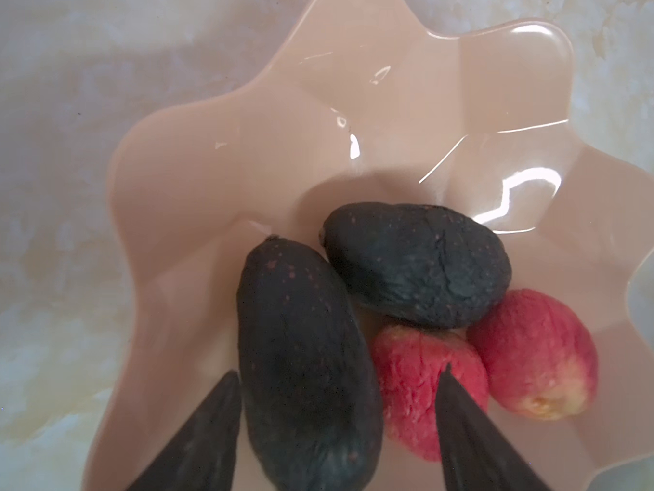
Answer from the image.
how do i move the hand so it points straight at the fruit bowl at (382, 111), left/right and up/down Answer: Move the gripper 0.024 meters right and 0.054 meters up.
how far away is the plain red fruit at (532, 339) from the camera in this shot Answer: I'd estimate 0.142 meters.
What's the horizontal offset of the plain red fruit at (532, 339) from the tool tip in this view? Answer: 0.087 meters right, roughly.
how much further does the gripper need to advance to be level with the fruit bowl Answer: Approx. 0.103 meters.
